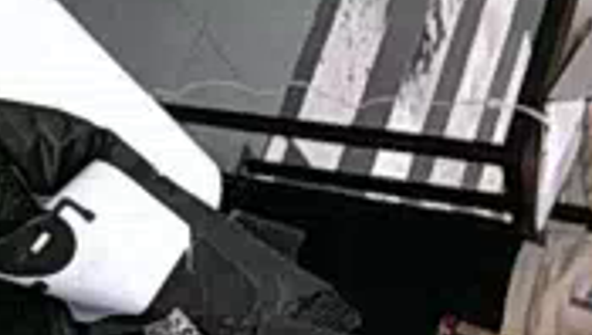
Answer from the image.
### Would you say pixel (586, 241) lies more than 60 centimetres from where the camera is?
Yes.

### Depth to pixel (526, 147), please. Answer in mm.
1243 millimetres.

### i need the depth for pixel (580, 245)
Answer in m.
1.518 metres.

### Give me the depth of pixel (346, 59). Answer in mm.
2808 millimetres.

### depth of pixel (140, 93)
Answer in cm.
64.9 centimetres.

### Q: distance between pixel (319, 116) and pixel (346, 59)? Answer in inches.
11.1 inches.

